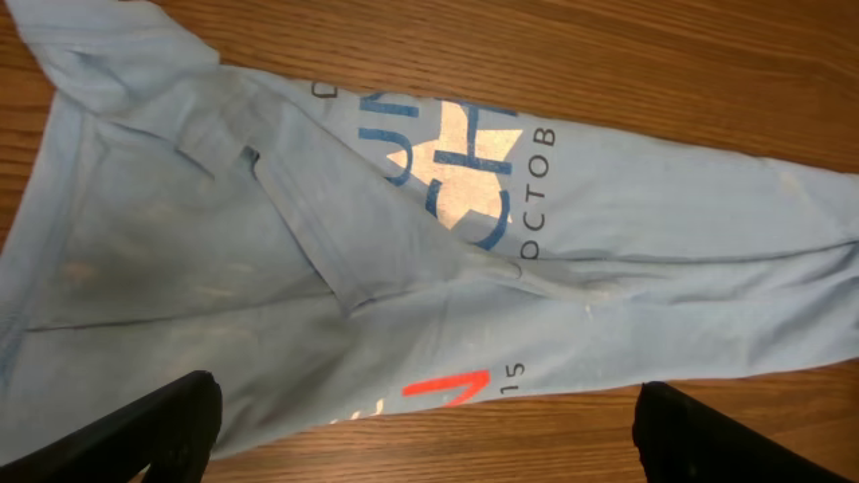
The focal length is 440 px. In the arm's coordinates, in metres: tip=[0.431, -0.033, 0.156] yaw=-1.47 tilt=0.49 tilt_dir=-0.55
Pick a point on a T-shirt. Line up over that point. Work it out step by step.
T-shirt: pixel (380, 252)
Where the gripper would land: (345, 284)
Error right in the picture ≈ 0.021 m
Error up in the picture ≈ 0.015 m
Picture right, in the arm's axes = (cos(yaw), sin(yaw)) = (cos(-1.47), sin(-1.47)) = (0.101, -0.995)
Picture up, in the arm's axes = (-sin(yaw), cos(yaw)) = (0.995, 0.101)
Move = error right × picture right + error up × picture up = 0.021 × (0.101, -0.995) + 0.015 × (0.995, 0.101) = (0.017, -0.019) m
New position = tip + move = (0.431, -0.033) + (0.017, -0.019) = (0.448, -0.052) m
Distance to move = √(0.017² + (-0.019)²) = 0.025 m
Lined up before the move (within 0.02 m)? 0.025 ≥ 0.02, so no
